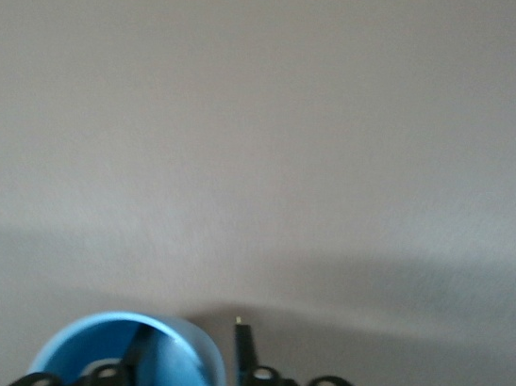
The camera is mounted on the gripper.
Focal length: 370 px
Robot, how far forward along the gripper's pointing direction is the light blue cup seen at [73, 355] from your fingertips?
1.6 cm
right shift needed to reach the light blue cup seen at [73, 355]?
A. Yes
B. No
B. No
